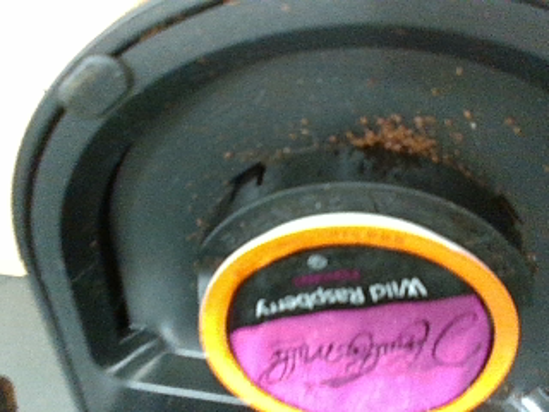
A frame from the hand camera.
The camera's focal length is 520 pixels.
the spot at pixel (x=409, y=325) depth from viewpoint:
8.2 centimeters
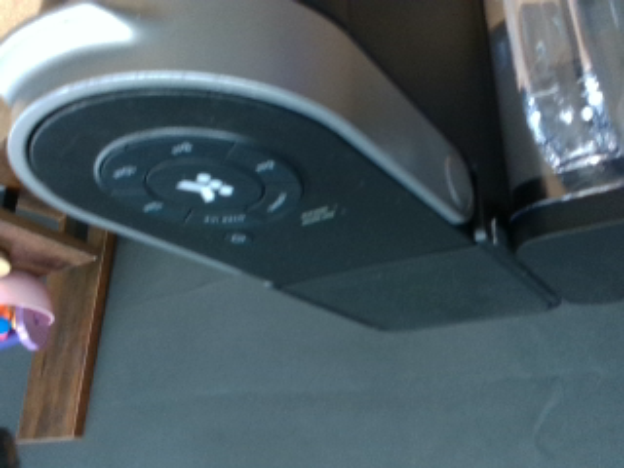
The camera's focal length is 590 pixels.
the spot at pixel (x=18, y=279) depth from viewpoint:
73.6 centimeters
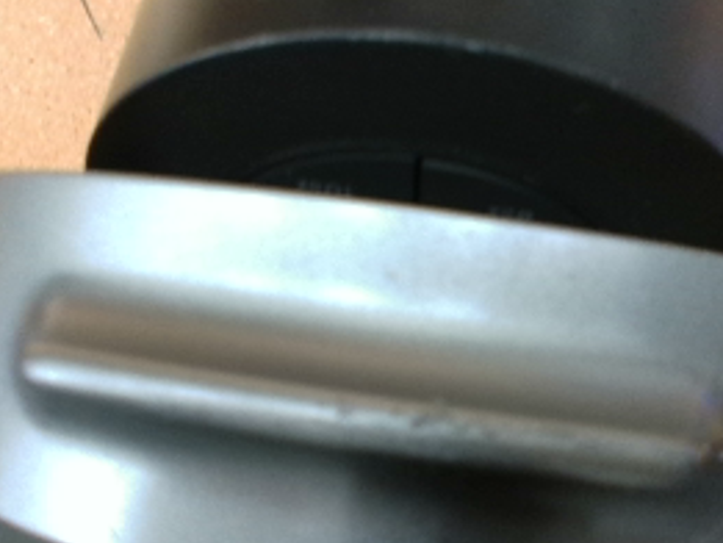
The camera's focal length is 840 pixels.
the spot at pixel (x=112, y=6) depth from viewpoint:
48.3 centimeters
